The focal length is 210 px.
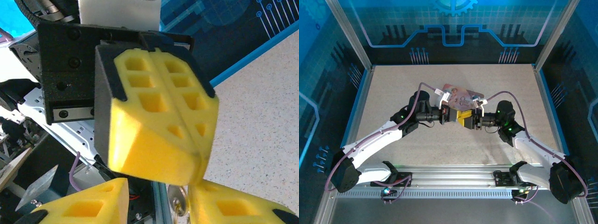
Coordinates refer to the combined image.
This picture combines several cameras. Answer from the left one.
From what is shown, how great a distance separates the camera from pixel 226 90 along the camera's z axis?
61.5 cm

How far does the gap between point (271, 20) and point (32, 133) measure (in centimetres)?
372.2

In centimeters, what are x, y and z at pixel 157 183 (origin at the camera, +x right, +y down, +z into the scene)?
(2.0, 17.1, 49.6)

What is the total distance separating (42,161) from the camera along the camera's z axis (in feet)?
7.16

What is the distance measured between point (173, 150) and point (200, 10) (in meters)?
0.69

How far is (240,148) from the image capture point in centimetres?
41.9

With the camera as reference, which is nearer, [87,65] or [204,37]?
[87,65]

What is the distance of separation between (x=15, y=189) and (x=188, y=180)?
2.56 meters

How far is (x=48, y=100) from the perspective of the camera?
0.403 ft

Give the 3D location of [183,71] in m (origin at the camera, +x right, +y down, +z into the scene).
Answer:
(0.017, -0.020, 0.103)

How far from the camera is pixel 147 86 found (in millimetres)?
91

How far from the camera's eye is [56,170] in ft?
2.67

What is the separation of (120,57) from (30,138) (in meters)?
3.92

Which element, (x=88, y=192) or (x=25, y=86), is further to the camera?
(x=25, y=86)

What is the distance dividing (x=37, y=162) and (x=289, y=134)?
2361 mm

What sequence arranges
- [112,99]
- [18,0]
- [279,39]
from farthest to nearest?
[279,39]
[18,0]
[112,99]

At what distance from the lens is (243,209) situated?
0.07m

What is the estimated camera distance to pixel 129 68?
0.10 metres

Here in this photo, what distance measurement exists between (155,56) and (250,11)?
71.6 centimetres

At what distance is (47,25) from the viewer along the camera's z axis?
99 millimetres

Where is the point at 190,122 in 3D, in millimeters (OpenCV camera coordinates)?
(16, 4, 80)

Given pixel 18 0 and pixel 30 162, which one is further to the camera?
pixel 30 162

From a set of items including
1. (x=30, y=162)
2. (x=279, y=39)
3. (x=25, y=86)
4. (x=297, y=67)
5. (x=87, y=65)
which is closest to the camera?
(x=87, y=65)
